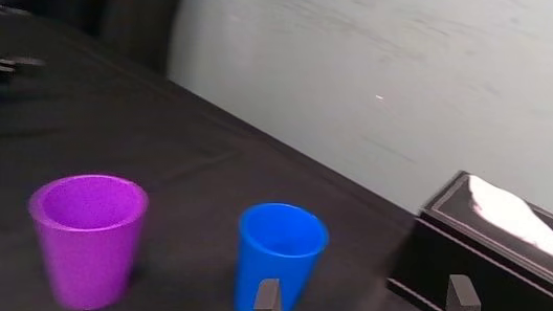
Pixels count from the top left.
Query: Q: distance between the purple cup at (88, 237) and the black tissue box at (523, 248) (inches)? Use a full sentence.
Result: distance from the purple cup at (88, 237) to the black tissue box at (523, 248) is roughly 12.9 inches
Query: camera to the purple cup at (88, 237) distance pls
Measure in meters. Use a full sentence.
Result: The range from the camera to the purple cup at (88, 237) is 0.252 meters.
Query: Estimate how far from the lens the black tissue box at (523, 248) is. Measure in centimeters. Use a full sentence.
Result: The black tissue box at (523, 248) sits 34.9 centimeters from the camera.
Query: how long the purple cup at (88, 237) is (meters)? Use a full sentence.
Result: The estimated length of the purple cup at (88, 237) is 0.095 meters.
